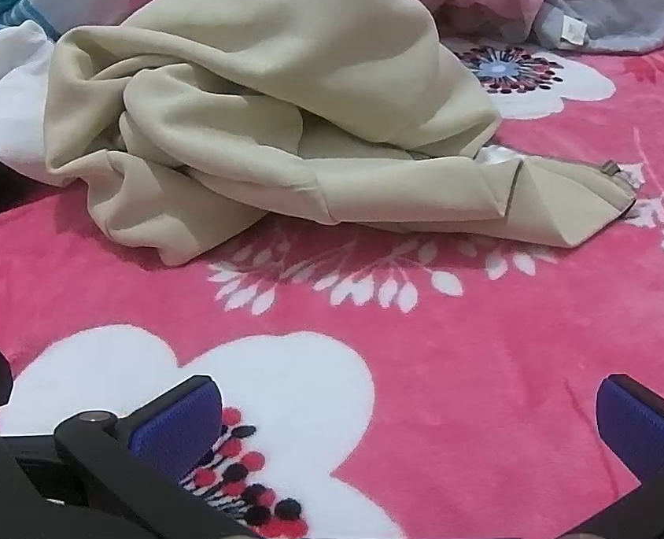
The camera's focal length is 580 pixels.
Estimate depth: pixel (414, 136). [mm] I'd estimate 386 mm.
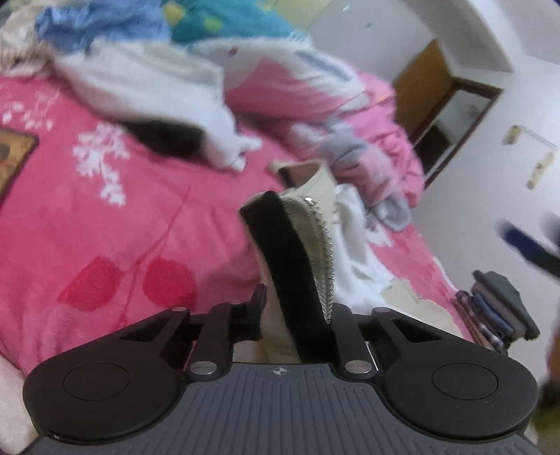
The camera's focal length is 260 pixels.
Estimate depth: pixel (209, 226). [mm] I'd estimate 254 mm.
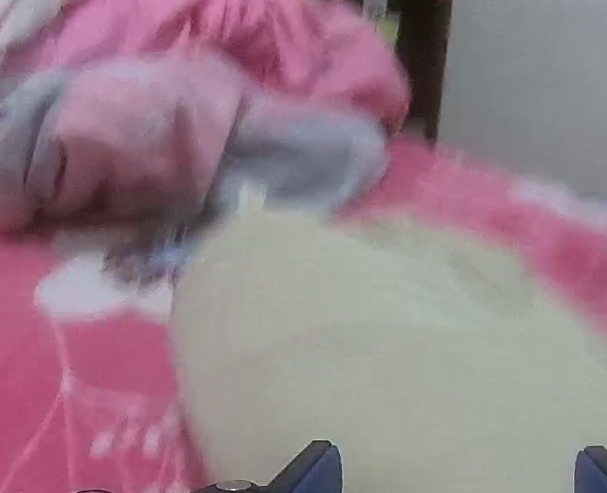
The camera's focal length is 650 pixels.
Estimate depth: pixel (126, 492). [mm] I'd estimate 258 mm.
